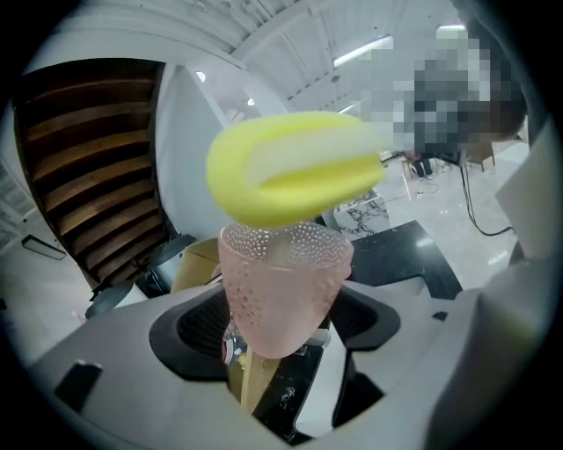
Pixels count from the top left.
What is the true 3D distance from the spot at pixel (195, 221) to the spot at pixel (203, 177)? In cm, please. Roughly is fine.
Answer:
My estimate is 60 cm.
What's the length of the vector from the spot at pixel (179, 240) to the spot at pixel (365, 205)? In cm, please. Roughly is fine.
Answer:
It's about 166 cm.
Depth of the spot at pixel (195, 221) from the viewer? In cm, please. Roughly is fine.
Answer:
The depth is 136 cm.
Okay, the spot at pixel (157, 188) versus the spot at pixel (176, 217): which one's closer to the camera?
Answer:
the spot at pixel (157, 188)
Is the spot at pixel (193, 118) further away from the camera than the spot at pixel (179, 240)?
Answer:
no
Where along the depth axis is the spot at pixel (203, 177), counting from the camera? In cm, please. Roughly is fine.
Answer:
About 100 cm from the camera.
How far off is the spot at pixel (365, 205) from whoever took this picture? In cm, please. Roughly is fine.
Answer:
102 cm from the camera.
